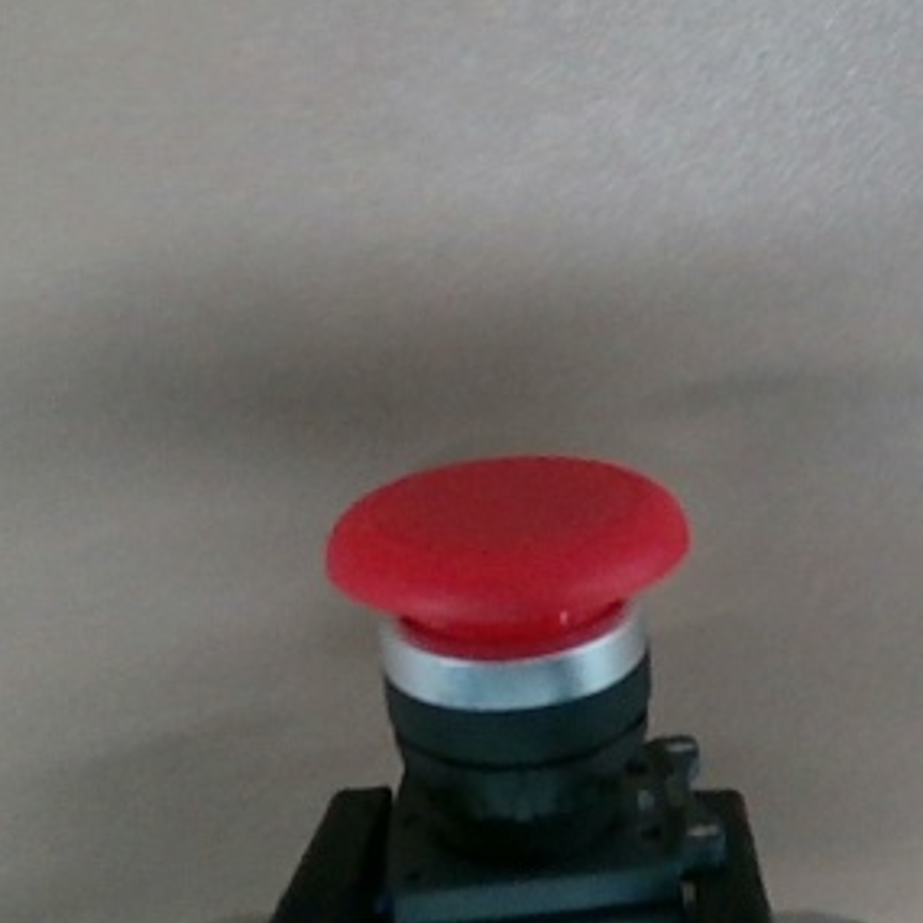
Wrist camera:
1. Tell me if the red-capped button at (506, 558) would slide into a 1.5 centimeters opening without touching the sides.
no
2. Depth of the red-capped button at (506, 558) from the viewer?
Estimated at 0.123 meters.
